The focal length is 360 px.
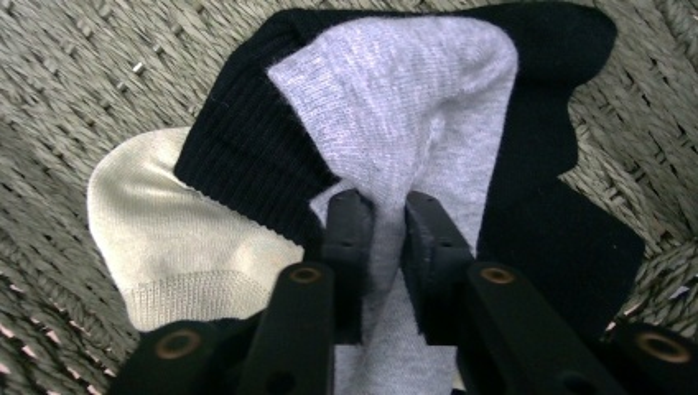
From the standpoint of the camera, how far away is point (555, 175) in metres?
0.117

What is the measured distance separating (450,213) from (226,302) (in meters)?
0.083

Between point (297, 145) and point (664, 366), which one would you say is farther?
point (297, 145)

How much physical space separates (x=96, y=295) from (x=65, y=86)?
86 mm

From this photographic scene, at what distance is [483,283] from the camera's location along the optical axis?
0.215ft

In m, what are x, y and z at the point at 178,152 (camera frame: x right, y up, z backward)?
(-0.059, 0.016, -0.124)

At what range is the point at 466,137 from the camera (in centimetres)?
8.8

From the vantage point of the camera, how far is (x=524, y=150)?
114 millimetres

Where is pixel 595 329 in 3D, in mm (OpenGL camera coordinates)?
(82, -44, -118)

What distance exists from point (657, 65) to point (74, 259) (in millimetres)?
238

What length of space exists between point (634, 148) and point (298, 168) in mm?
125

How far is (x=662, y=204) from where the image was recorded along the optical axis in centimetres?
13.7

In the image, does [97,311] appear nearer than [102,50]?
No

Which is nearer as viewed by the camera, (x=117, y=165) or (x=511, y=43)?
(x=511, y=43)

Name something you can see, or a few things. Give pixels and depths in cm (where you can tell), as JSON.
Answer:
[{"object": "grey sock", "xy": [402, 99]}, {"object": "black sock", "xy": [544, 223], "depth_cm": 12.7}, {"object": "cream sock", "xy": [157, 239], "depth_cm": 11.3}]

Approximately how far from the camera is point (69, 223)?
14.5 cm

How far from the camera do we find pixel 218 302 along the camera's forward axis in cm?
12.4

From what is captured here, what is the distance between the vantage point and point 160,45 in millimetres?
130
